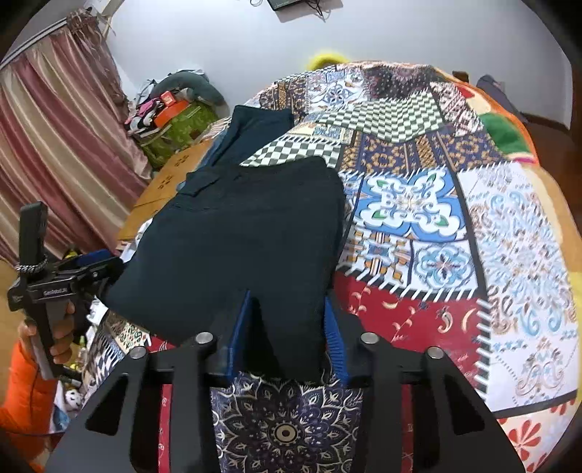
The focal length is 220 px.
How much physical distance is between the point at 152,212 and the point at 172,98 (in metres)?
1.181

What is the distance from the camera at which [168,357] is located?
66 mm

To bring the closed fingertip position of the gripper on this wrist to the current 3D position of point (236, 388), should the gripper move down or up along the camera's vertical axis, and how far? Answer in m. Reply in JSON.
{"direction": "down", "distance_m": 0.049}

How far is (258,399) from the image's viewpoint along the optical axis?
0.104 metres

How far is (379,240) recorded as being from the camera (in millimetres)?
208

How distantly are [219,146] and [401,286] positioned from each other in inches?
23.13

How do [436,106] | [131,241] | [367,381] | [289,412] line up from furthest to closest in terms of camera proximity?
[131,241]
[436,106]
[289,412]
[367,381]

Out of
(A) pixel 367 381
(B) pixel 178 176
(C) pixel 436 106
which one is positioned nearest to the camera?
(A) pixel 367 381

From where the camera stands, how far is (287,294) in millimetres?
124

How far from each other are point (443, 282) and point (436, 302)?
0.82 inches

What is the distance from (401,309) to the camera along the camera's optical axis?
0.498ft

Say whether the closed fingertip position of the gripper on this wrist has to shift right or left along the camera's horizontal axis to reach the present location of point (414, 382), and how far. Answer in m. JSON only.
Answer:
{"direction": "right", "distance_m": 0.046}

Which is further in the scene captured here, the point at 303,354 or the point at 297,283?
the point at 297,283

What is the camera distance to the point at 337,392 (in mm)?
110

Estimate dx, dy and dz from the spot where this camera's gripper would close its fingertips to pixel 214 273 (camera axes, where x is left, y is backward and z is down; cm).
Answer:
(4.9, -2.0, -1.4)

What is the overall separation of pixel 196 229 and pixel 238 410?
0.147 m

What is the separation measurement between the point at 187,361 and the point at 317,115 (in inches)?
19.38

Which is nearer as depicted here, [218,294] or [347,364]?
[347,364]

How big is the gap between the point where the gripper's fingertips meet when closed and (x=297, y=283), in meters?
0.014

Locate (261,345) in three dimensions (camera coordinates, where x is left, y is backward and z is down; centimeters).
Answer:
(1.2, -11.1, 5.5)

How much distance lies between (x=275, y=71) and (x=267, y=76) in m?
0.076

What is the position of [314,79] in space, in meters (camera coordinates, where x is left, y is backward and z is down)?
(-0.105, -0.635, -0.565)

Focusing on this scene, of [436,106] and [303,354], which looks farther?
[436,106]

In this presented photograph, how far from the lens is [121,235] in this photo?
0.721 meters

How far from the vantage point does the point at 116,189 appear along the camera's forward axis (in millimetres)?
1363

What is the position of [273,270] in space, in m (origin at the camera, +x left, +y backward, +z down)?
(0.007, -0.140, 0.018)

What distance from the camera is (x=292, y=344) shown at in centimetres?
10.7
